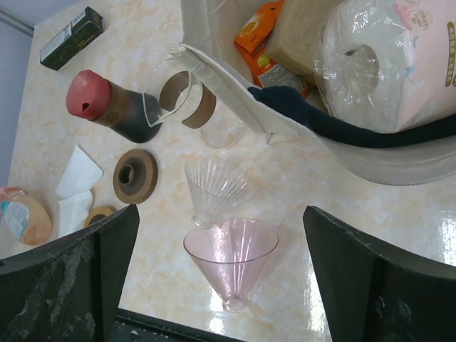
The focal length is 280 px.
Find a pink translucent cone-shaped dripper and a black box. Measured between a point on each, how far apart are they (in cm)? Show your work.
Pink translucent cone-shaped dripper: at (230, 252), depth ≈ 39.3 cm
Black box: at (84, 28), depth ≈ 61.7 cm
Gap across the image ≈ 54.3 cm
Depth gap = 61.7 - 39.3 = 22.4 cm
Straight-line distance = √(gap across the image² + depth gap²) = √(54.3² + 22.4²) = 58.7 cm
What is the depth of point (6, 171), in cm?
77.9
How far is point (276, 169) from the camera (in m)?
0.381
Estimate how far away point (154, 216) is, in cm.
47.1
